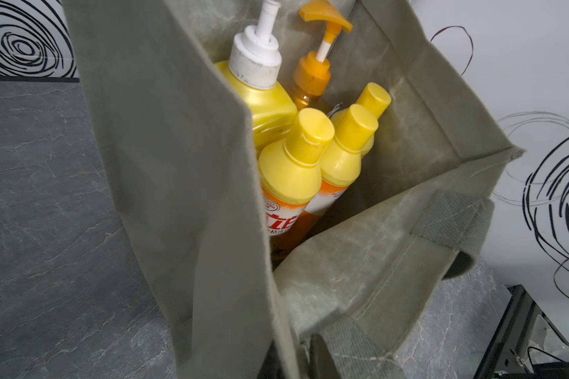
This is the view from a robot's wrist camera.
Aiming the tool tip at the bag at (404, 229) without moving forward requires 7.4 centimetres to the right and 0.5 centimetres up.
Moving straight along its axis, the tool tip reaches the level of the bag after 7.5 centimetres.
